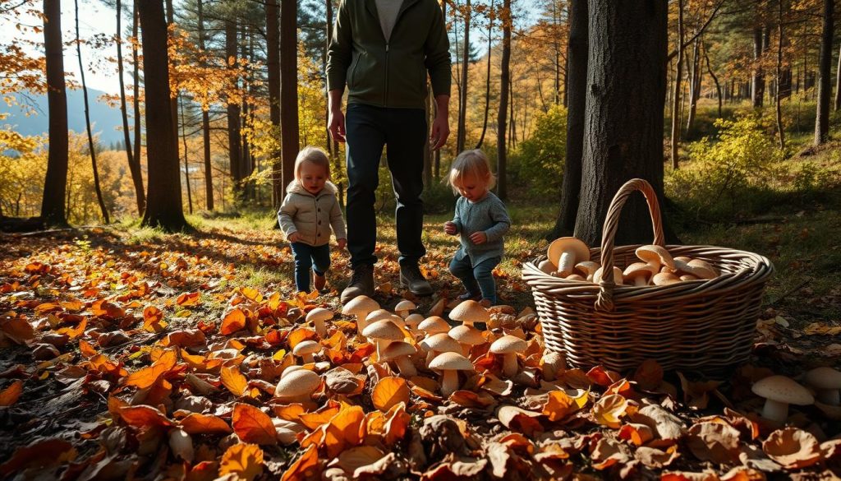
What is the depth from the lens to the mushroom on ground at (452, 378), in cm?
175.7
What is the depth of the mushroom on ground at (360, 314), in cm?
237.7
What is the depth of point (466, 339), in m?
1.962
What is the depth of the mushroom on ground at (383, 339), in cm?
188.3
